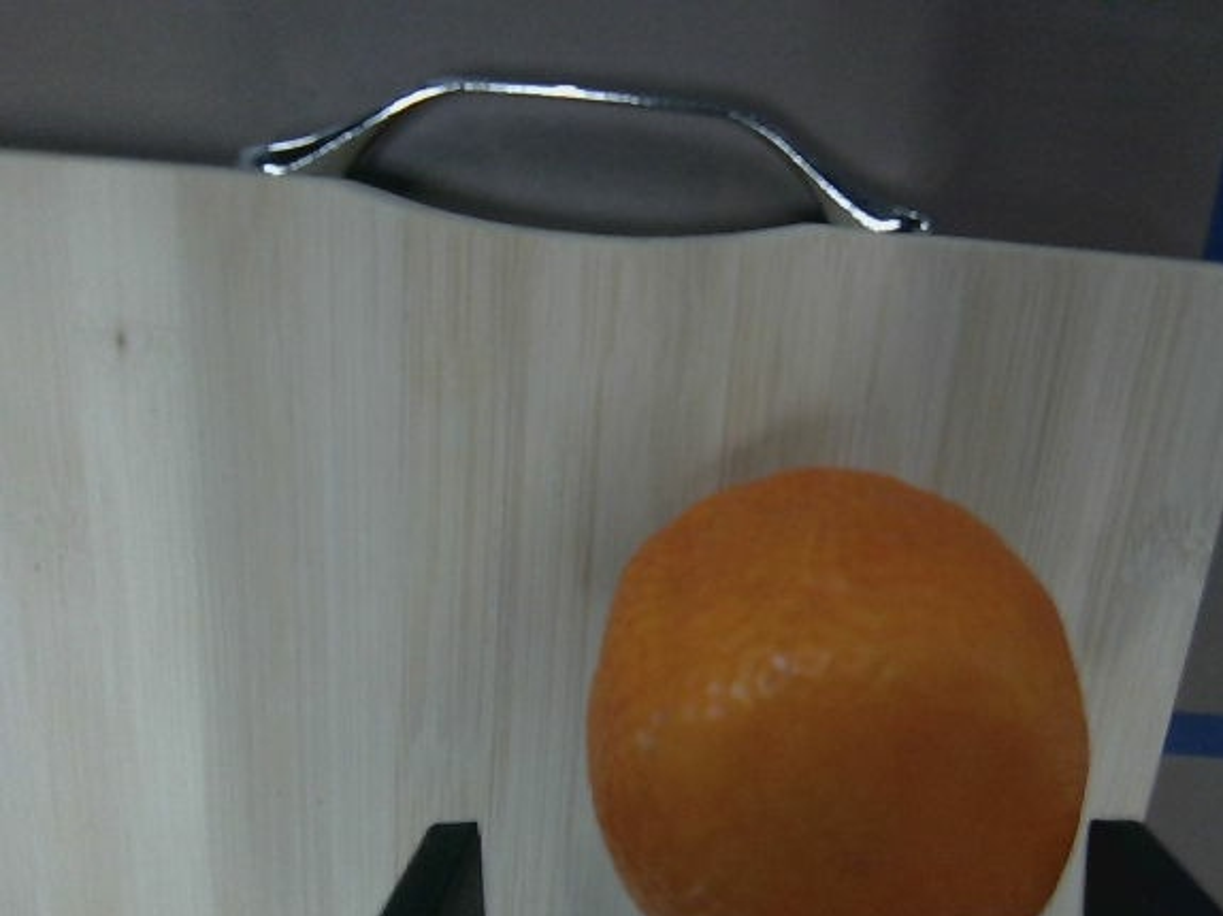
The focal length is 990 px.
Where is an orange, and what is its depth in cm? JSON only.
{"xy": [840, 740], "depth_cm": 12.0}
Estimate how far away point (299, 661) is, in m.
0.188
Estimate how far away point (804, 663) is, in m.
0.122
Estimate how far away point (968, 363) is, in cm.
17.0
